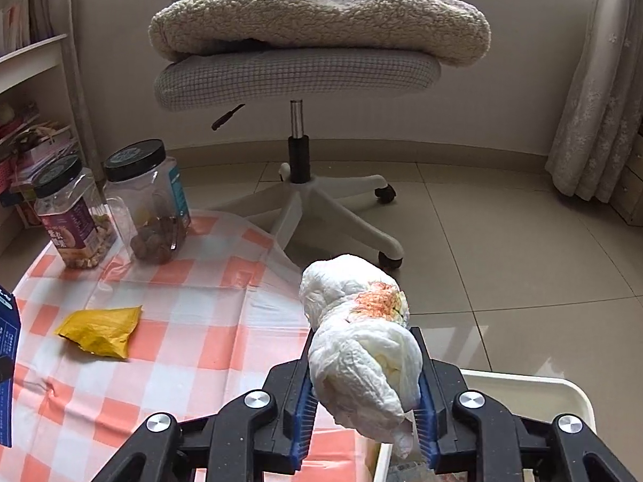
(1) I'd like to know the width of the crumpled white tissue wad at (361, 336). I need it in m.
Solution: around 0.034 m
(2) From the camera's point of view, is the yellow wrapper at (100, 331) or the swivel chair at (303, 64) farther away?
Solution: the swivel chair
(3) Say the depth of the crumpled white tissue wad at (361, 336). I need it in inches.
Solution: around 3.6 in
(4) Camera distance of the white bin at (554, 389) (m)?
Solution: around 0.305 m
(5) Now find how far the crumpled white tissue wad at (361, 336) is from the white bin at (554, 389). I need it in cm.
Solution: around 32.6 cm
